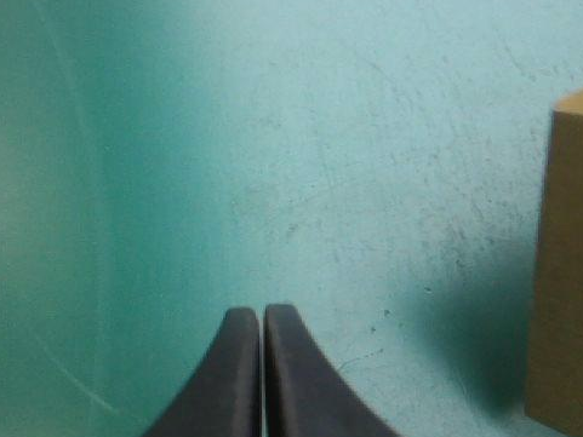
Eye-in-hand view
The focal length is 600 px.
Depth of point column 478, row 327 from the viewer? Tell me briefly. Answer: I'd estimate 37.7 cm.
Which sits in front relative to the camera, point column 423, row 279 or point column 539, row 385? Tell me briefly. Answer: Point column 539, row 385 is closer.
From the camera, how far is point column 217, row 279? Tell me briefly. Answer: Its depth is about 38.1 cm.
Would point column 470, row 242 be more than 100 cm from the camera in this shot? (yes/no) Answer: no
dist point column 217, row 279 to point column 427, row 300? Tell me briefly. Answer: About 13.2 cm.
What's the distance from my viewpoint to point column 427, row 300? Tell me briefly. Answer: It's about 38.2 cm away.
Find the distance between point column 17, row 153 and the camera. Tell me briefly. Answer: It's about 41.1 cm away.
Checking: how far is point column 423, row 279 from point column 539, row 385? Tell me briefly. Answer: About 9.1 cm.
